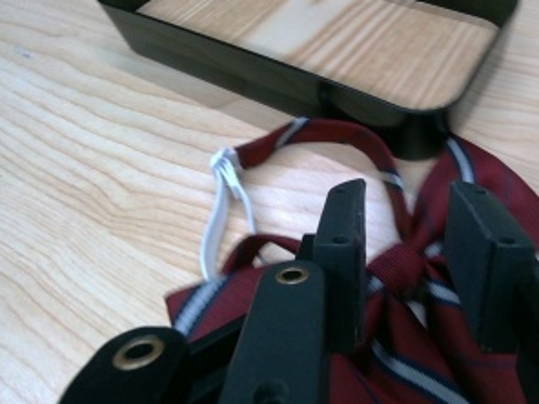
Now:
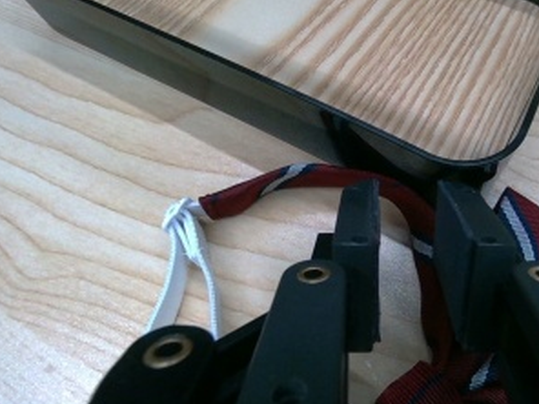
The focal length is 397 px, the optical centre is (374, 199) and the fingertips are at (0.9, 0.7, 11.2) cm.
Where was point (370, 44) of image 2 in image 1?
[364, 50]
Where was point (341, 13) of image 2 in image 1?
[343, 31]
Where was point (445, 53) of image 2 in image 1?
[419, 55]
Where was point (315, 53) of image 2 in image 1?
[324, 57]
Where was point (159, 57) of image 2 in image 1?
[208, 66]
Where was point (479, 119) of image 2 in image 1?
[441, 95]
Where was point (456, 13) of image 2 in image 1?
[427, 28]
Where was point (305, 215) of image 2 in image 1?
[314, 161]
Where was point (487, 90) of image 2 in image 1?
[448, 78]
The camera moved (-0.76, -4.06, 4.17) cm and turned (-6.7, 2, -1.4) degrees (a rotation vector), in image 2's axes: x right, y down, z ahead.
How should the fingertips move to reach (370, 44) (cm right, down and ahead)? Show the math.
Match in image 1: (364, 50)
Lens distortion: small
Without the rotation = (364, 50) rotated by (6.7, -2, 1.4) degrees = (354, -6)
Parallax in y = -6 − 44 = -50 px
Pixels from centre = -6 − 199 = -205 px
Depth = (focal length × move down − pixels from centre × move ahead) ÷ parallax = (397 × (-4.06) − (-205) × 4.17) ÷ (-50) = (-1611.82 − (-854.85)) ÷ (-50) = -756.97 ÷ (-50) = 15.1 cm
Right of the camera = (x − centre x) × depth ÷ focal length = (370 − 374) × 15.1 ÷ 397 = -0.2 cm
Down from the camera = (y − centre y) × depth ÷ focal length = (44 − 199) × 15.1 ÷ 397 = -5.9 cm
From the fingertips = (right, down, depth) − fingertips = (-0.2, -5.9, 15.1) − (0.9, 0.7, 11.2) = (-1.1, -6.6, 3.9) cm
Between the fingers? no
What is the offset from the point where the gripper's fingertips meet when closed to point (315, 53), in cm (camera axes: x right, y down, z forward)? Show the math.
Match in image 1: (324, 57)
Lens distortion: small
Without the rotation = (324, 57) rotated by (6.7, -2, 1.4) degrees = (311, 0)
Parallax in y = 0 − 53 = -53 px
Pixels from centre = 0 − 199 = -199 px
Depth = (focal length × move down − pixels from centre × move ahead) ÷ parallax = (397 × (-4.06) − (-199) × 4.17) ÷ (-53) = (-1611.82 − (-829.83)) ÷ (-53) = -781.99 ÷ (-53) = 14.8 cm
Right of the camera = (x − centre x) × depth ÷ focal length = (315 − 374) × 14.8 ÷ 397 = -2.2 cm
Down from the camera = (y − centre y) × depth ÷ focal length = (53 − 199) × 14.8 ÷ 397 = -5.4 cm
From the fingertips = (right, down, depth) − fingertips = (-2.2, -5.4, 14.8) − (0.9, 0.7, 11.2) = (-3.1, -6.1, 3.6) cm
Between the fingers? no
